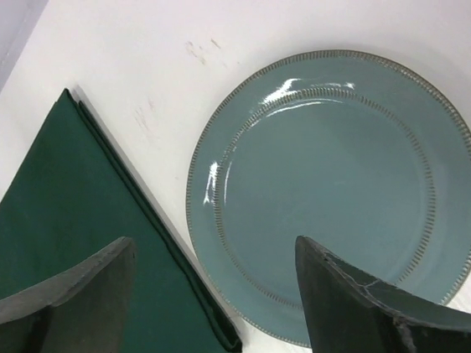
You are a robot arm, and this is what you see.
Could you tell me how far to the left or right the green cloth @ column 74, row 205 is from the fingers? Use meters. Left by 0.169 m.
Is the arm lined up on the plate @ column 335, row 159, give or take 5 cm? Nope.
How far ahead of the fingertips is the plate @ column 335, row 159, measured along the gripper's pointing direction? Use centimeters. About 11.6 cm.
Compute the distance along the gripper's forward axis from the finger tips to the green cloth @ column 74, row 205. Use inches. About 7.5 in.
